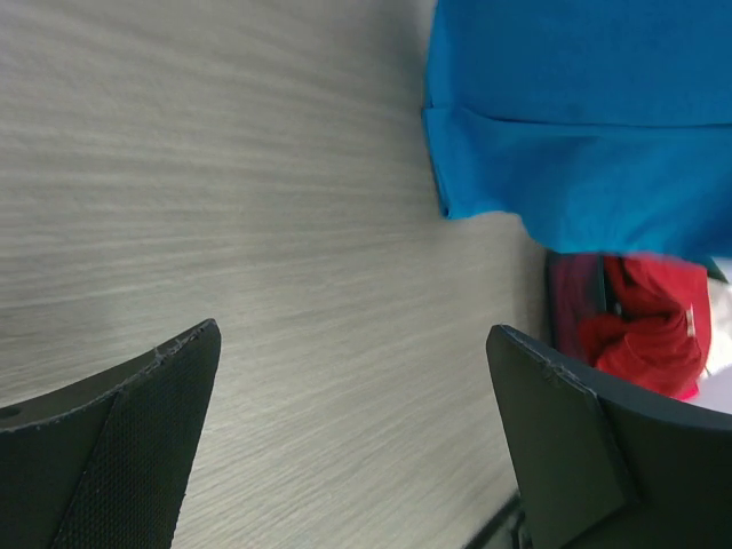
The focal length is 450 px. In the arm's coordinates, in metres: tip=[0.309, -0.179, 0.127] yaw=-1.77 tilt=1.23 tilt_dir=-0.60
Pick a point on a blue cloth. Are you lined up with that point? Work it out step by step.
Blue cloth: pixel (578, 114)
Going straight down, the gripper lands at: (193, 340)
Offset right in the image ≈ 0.188 m
Offset up in the image ≈ 0.148 m
Image right, in the arm's axes = (cos(yaw), sin(yaw)) = (cos(-1.77), sin(-1.77)) = (-0.198, -0.980)
Image up, in the arm's axes = (-sin(yaw), cos(yaw)) = (0.980, -0.198)
Move = offset right × image right + offset up × image up = 0.188 × (-0.198, -0.980) + 0.148 × (0.980, -0.198) = (0.108, -0.214) m
Target = tip + move = (0.309, -0.179) + (0.108, -0.214) = (0.417, -0.393) m
Length of the move = √(0.108² + (-0.214)²) = 0.240 m
Lined up (within 0.02 m)? 0.240 ≥ 0.02, so no
